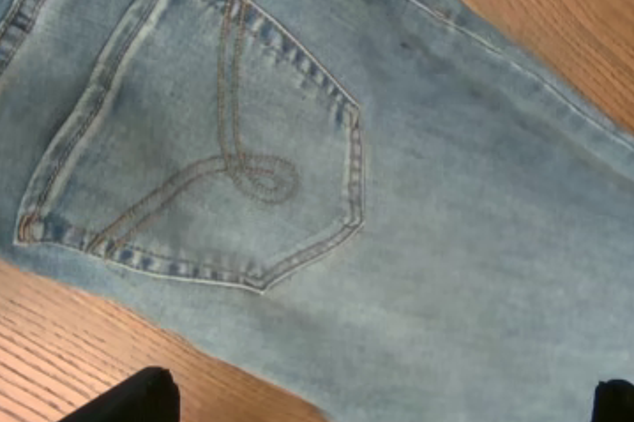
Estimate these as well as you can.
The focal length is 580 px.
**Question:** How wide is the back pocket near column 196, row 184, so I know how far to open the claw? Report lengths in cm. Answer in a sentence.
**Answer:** The true width of the back pocket near column 196, row 184 is 15.2 cm.

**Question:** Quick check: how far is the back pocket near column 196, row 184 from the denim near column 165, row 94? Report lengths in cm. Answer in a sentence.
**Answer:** The real-world distance between the back pocket near column 196, row 184 and the denim near column 165, row 94 is approximately 4.7 cm.

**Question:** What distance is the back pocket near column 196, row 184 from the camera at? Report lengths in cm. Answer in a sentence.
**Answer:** In this image, the depth of the back pocket near column 196, row 184 is roughly 29.5 cm.

